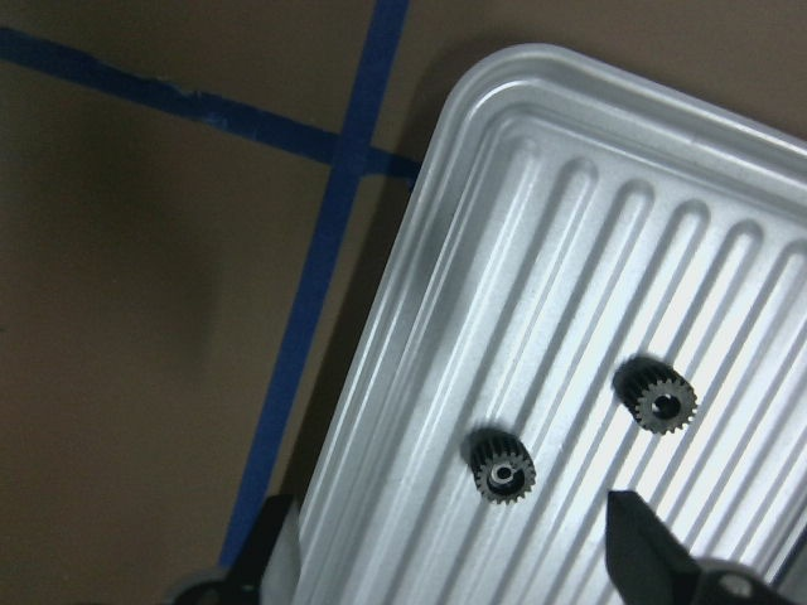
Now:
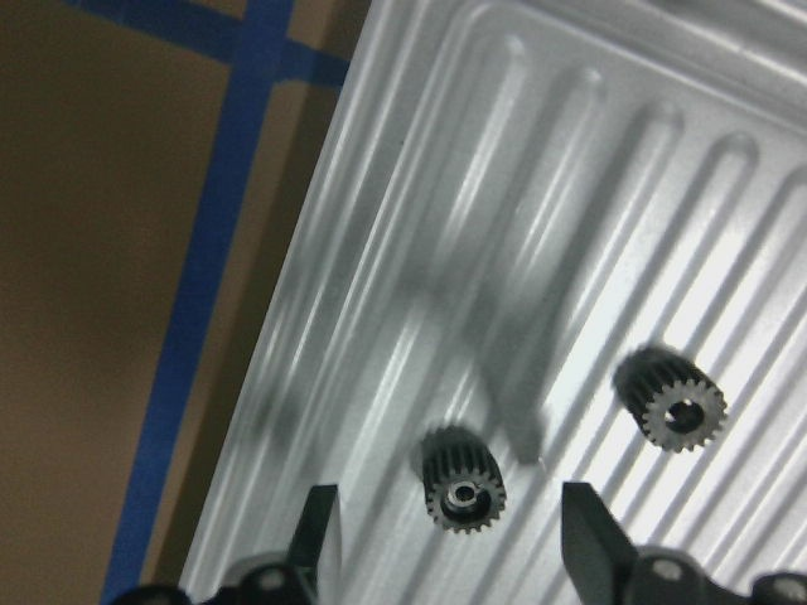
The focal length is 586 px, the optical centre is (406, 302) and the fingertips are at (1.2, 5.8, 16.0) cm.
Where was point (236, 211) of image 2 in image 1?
[332, 268]
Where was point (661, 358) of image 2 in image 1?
[647, 364]
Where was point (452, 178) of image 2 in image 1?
[489, 239]
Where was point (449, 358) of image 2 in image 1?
[489, 370]
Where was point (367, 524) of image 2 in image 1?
[427, 503]
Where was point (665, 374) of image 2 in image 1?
[650, 376]
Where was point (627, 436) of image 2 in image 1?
[625, 425]
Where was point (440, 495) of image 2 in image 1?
[486, 474]
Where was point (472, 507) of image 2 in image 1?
[510, 483]
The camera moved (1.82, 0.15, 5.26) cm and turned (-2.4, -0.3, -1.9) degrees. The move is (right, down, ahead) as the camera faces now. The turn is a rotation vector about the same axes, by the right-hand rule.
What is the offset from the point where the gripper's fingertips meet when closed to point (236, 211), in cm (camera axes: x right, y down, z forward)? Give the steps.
Match in image 1: (332, 268)
Lens distortion: small
Without the rotation = (332, 268) rotated by (2.4, 0.3, 1.9) degrees = (336, 241)
Parallax in x = 336 - 236 = 100 px
Pixels from centre = 336 - 406 = -70 px
Depth = (focal length · move right - pixels from centre · move ahead) / parallax = (586 · 1.82 - (-70) · 5.26) / 100 = (1066.52 - (-368.2)) / 100 = 1434.72 / 100 = 14.3 cm
Right of the camera = (x - centre x) · depth / focal length = (236 - 406) · 14.3 / 586 = -4.1 cm
Down from the camera = (y - centre y) · depth / focal length = (211 - 302) · 14.3 / 586 = -2.2 cm
From the fingertips = (right, down, depth) - fingertips = (-4.1, -2.2, 14.3) - (1.2, 5.8, 16.0) = (-5.3, -8.0, -1.7) cm
Would closing now pinch that exact spot? no
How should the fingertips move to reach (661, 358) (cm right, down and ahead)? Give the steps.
Match in image 1: (647, 364)
Lens distortion: small
Without the rotation = (647, 364) rotated by (2.4, 0.3, 1.9) degrees = (648, 347)
Parallax in x = 648 - 661 = -13 px
Pixels from centre = 648 - 406 = 242 px
Depth = (focal length · move right - pixels from centre · move ahead) / parallax = (586 · 1.82 - 242 · 5.26) / (-13) = (1066.52 - 1272.92) / (-13) = -206.4 / (-13) = 15.9 cm
Right of the camera = (x - centre x) · depth / focal length = (661 - 406) · 15.9 / 586 = 6.9 cm
Down from the camera = (y - centre y) · depth / focal length = (358 - 302) · 15.9 / 586 = 1.5 cm
From the fingertips = (right, down, depth) - fingertips = (6.9, 1.5, 15.9) - (1.2, 5.8, 16.0) = (5.7, -4.3, -0.1) cm
Would closing now pinch that exact spot? no
